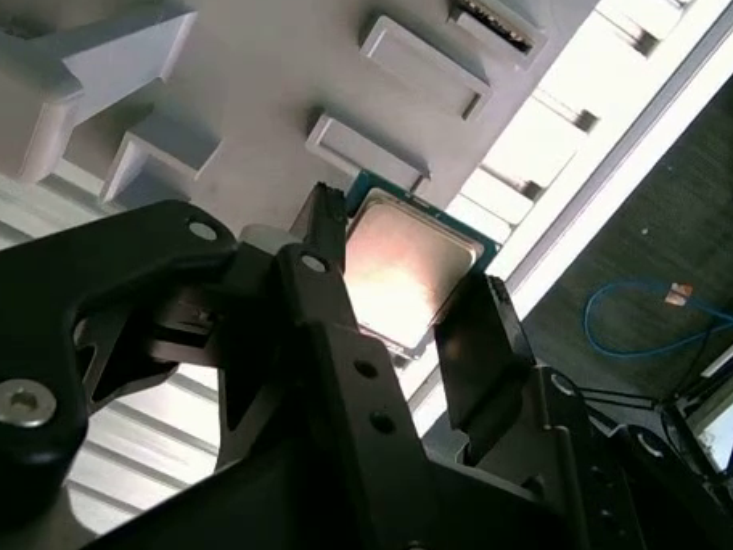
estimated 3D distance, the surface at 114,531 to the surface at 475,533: 0.042 meters.
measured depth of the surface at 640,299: 1.316 meters.
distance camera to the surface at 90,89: 0.199 meters.
